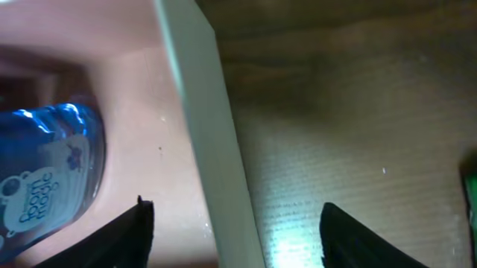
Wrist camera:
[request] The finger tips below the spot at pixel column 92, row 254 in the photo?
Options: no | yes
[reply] no
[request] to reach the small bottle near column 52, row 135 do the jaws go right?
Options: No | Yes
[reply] No
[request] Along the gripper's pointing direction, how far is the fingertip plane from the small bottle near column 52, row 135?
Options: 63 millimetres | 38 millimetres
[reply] 38 millimetres
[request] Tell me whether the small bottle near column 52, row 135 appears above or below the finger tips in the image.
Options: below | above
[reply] above
